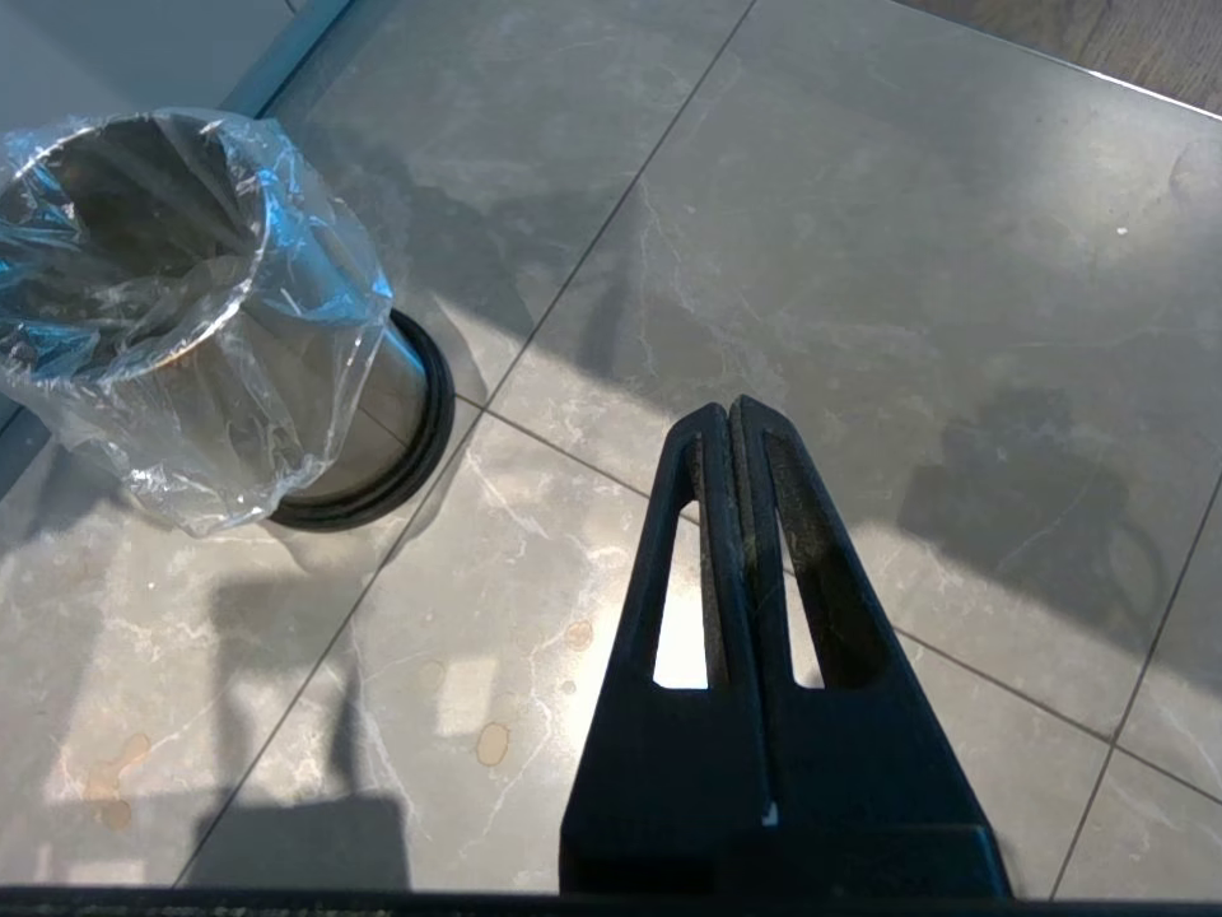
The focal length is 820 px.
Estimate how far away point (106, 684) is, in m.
0.70
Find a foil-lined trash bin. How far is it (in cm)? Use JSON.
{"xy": [159, 284], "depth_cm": 56.9}
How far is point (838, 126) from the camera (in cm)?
80.2
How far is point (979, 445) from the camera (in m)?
0.69
